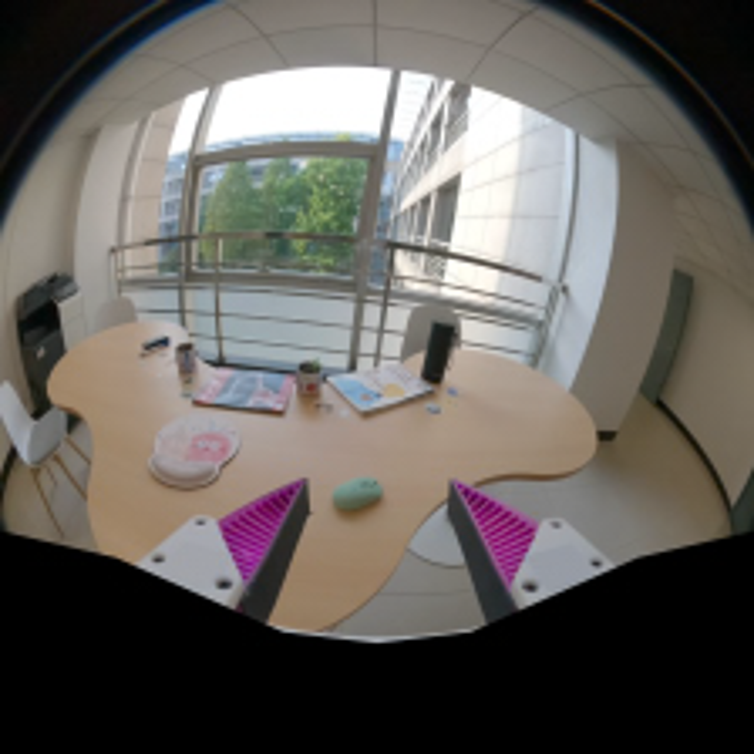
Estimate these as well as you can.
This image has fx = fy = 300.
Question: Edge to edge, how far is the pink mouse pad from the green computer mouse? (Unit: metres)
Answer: 0.245

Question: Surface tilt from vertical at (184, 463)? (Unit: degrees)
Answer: 76

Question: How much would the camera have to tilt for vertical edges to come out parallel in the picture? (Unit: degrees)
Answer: 28

